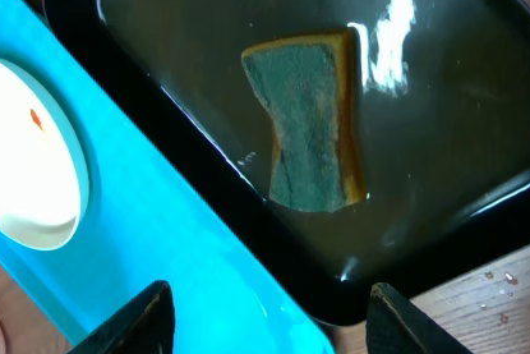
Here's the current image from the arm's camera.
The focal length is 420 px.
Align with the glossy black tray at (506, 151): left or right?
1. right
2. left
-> 1
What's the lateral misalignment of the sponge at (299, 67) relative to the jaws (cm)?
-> 1.5 cm to the right.
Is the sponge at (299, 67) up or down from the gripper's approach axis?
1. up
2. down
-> 1
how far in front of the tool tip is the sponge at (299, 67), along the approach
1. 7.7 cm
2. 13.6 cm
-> 2
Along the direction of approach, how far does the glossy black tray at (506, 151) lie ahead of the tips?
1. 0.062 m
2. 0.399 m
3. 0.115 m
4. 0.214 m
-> 3
